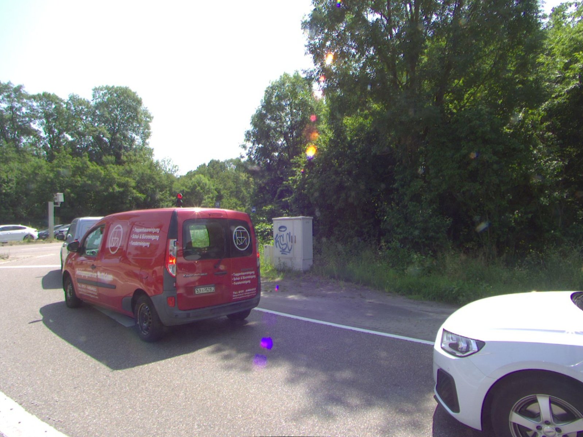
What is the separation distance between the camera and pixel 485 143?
10930 mm

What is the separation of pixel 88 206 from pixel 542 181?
51684mm

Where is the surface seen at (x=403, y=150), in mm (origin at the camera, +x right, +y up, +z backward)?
(3792, 2219, -12265)

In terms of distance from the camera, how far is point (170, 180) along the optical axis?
201 ft

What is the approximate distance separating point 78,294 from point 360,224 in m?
9.11

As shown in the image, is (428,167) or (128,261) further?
(428,167)

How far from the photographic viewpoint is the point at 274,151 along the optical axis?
61.8 feet

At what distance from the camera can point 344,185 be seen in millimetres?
12235

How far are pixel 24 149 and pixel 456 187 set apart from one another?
61594 millimetres

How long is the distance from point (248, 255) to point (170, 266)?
1.24 metres

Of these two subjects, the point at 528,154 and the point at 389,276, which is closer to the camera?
the point at 389,276

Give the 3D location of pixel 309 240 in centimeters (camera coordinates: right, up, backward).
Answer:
(54, -65, -1082)

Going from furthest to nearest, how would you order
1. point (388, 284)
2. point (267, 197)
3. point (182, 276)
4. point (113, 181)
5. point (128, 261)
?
point (113, 181)
point (267, 197)
point (388, 284)
point (128, 261)
point (182, 276)

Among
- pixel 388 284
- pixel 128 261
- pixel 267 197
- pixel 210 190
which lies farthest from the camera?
pixel 210 190

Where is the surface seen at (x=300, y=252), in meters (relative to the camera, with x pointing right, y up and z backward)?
(0.26, -0.97, -10.72)

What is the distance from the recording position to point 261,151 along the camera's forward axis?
1910 centimetres

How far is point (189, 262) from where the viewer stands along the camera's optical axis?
4.63 m

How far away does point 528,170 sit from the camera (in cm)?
1099

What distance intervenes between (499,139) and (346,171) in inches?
187

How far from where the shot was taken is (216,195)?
6951 cm

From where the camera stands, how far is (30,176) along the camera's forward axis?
46280mm

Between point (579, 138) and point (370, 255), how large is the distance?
9.83m

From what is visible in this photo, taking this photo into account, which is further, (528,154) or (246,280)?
(528,154)
